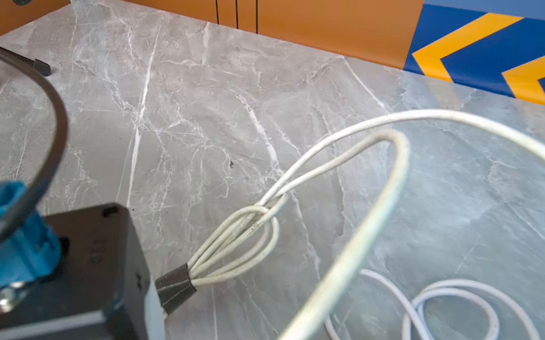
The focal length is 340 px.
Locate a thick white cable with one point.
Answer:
(337, 271)

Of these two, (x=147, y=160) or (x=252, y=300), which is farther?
(x=147, y=160)

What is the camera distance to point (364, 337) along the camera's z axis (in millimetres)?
205

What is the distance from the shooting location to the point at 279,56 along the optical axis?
445 millimetres

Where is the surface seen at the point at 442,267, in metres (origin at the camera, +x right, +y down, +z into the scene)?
(0.106, 0.060, 0.241)

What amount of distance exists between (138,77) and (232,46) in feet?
0.43

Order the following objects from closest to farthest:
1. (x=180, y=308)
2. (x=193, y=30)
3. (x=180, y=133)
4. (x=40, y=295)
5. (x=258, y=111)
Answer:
(x=40, y=295), (x=180, y=308), (x=180, y=133), (x=258, y=111), (x=193, y=30)

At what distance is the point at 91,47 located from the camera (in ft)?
1.55

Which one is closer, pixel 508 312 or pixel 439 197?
pixel 508 312

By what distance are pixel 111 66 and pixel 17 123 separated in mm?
140

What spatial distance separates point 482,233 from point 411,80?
0.620 ft

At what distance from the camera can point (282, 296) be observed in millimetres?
218

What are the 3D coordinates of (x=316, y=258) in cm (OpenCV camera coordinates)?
(2.8, 5.7, 24.0)

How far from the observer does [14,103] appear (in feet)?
1.22

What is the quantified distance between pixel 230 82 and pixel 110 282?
35.5 cm

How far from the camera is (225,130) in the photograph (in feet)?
1.11

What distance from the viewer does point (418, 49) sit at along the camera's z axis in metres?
0.43

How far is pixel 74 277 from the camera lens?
6.8 cm
